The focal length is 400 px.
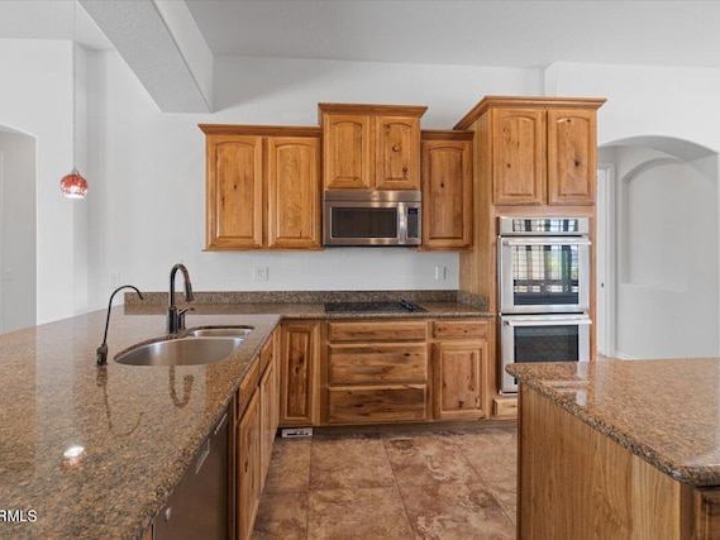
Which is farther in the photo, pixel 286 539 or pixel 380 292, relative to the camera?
pixel 380 292

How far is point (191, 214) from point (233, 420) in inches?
93.7

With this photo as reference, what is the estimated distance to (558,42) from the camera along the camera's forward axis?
316 centimetres

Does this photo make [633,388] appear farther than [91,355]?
No

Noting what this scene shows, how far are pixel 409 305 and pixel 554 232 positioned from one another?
120 centimetres

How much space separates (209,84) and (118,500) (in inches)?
130

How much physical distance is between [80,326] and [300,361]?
1328 mm

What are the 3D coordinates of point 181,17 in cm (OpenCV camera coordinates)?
(-114, -161, 251)

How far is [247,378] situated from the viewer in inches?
60.8

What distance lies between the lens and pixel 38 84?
3098 millimetres

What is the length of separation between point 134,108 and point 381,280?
2506 mm

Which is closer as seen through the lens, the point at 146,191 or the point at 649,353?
the point at 146,191

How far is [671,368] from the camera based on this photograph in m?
1.38

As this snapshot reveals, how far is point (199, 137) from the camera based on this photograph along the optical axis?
3298 millimetres

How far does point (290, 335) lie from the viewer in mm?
2780

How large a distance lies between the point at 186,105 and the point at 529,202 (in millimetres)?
2752

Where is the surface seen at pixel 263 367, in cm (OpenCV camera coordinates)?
(-49, 49, 199)

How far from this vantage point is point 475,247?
10.4ft

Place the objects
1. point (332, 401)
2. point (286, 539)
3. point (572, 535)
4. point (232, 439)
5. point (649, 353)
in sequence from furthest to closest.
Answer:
point (649, 353) → point (332, 401) → point (286, 539) → point (232, 439) → point (572, 535)

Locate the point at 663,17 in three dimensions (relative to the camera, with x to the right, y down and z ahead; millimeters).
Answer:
(2146, -1791, 2868)

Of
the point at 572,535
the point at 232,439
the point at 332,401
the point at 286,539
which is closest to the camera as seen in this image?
the point at 572,535

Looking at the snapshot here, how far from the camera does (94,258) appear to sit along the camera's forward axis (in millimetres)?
3239

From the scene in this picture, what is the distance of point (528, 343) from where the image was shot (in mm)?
2934
